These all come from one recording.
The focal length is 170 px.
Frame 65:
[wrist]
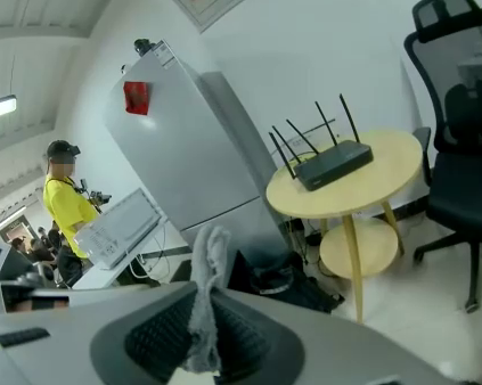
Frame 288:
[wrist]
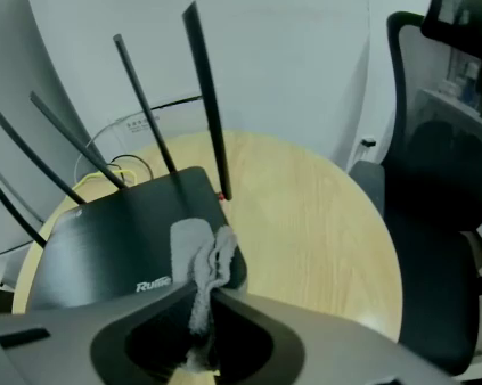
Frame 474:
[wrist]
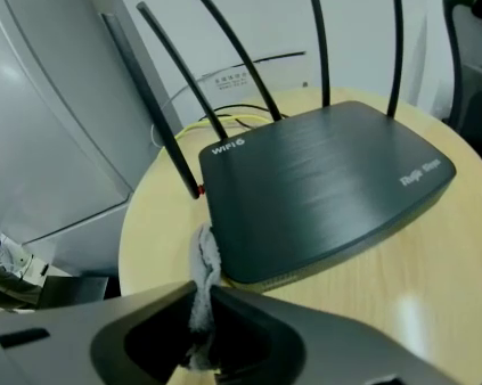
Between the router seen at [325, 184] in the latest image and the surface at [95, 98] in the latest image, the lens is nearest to the router seen at [325, 184] in the latest image.
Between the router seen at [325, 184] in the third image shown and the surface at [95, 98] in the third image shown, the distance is 46.6 centimeters.
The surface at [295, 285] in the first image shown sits 76.6 centimeters from the camera.
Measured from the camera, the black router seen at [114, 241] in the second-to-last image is 14.9 centimeters away.
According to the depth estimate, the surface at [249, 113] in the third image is 36.6 centimeters from the camera.
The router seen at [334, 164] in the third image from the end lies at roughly 54.8 centimeters from the camera.
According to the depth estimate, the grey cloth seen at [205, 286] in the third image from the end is 9.4 centimeters from the camera.
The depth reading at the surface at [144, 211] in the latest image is 22.1 centimeters.
